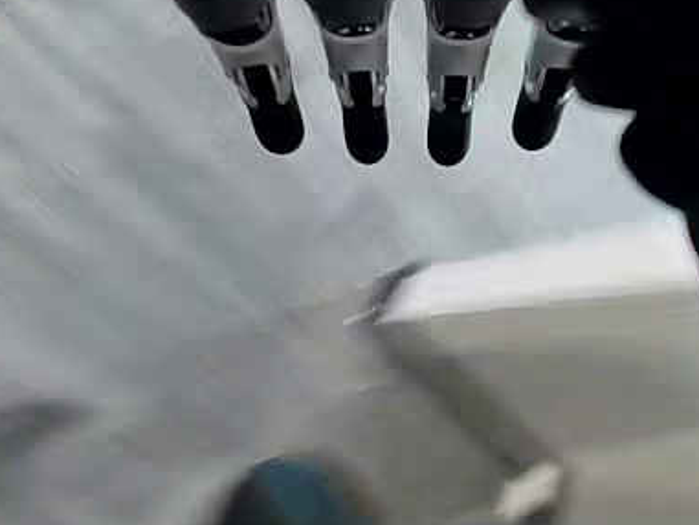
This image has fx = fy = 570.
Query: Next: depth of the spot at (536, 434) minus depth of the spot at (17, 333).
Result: approx. 20.5 cm
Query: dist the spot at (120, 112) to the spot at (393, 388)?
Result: approx. 44.1 cm
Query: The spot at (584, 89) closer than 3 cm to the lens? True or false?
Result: false
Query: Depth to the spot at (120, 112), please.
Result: approx. 61.5 cm
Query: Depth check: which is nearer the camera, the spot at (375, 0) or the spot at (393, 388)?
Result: the spot at (375, 0)
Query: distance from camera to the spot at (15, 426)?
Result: approx. 53.3 cm
